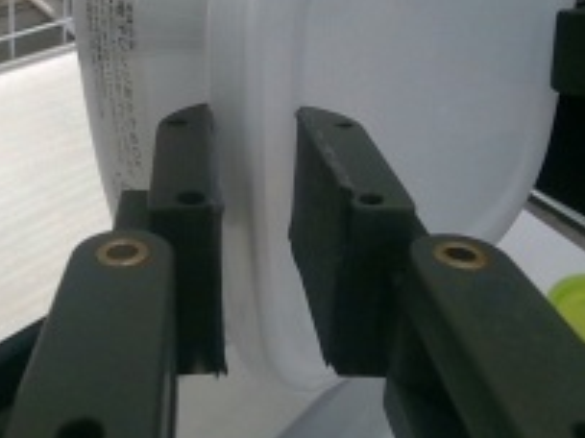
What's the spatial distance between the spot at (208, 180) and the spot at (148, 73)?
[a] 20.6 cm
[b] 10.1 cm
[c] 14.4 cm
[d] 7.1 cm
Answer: d
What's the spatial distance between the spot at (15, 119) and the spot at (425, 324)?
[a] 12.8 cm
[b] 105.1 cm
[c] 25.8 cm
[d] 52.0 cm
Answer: d
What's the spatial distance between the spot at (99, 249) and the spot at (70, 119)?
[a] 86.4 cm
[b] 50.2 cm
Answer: b
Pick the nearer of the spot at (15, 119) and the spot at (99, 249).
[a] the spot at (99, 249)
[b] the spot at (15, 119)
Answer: a
